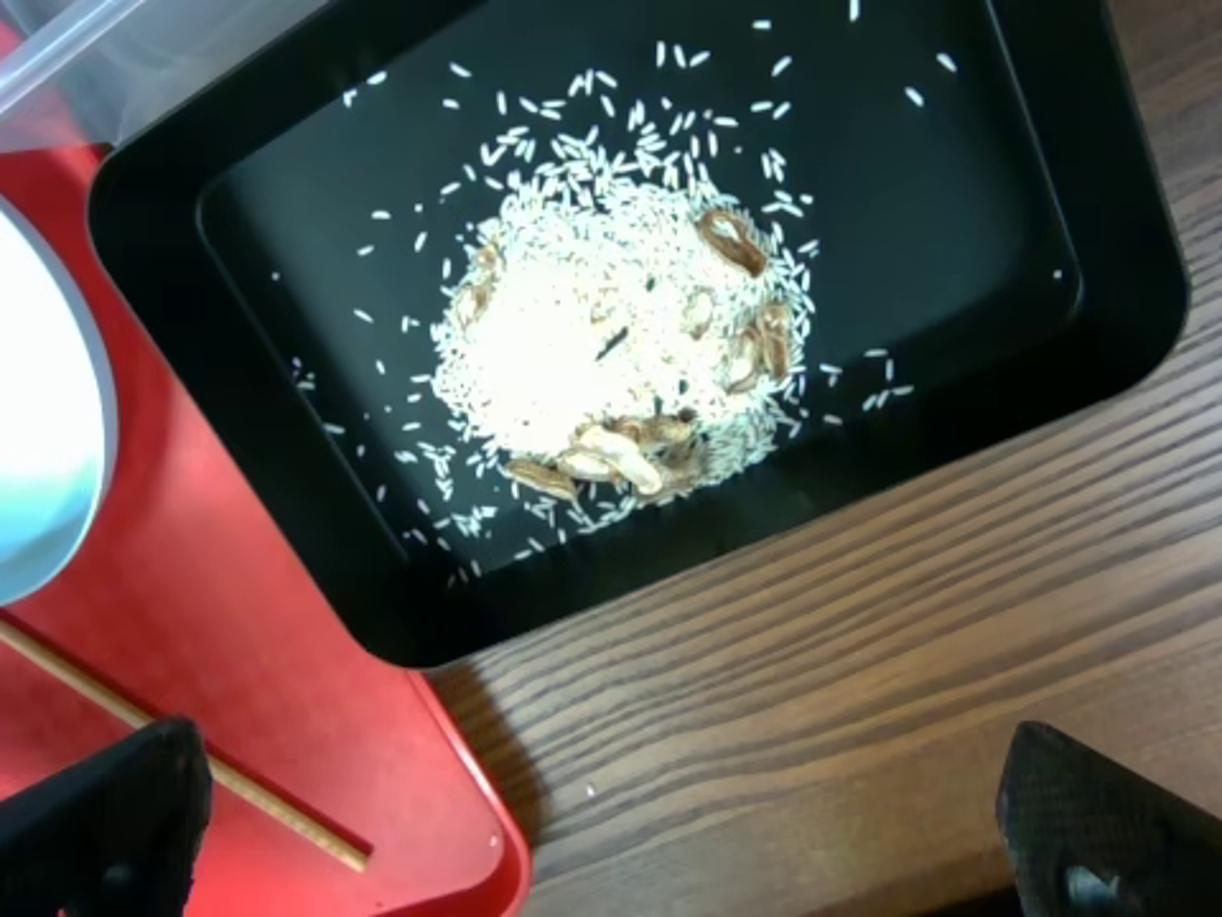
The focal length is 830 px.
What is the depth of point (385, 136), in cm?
25.9
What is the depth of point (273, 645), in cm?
33.4
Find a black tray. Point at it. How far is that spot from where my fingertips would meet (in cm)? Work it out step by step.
Where the fingertips would meet: at (601, 760), depth: about 9.5 cm
Black tray: at (999, 266), depth: about 25.1 cm
Ahead = object depth - fingertip depth = 25.1 - 9.5 = 15.6 cm
Right of the fingertips: about 12.1 cm
Down from the fingertips: about -9.3 cm
Total distance = sqrt(ahead^2 + right^2 + down^2) = sqrt(15.6^2 + 12.1^2 + (-9.3)^2) = 21.8 cm
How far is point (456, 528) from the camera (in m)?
0.305
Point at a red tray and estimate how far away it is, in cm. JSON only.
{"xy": [184, 610], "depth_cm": 33.3}
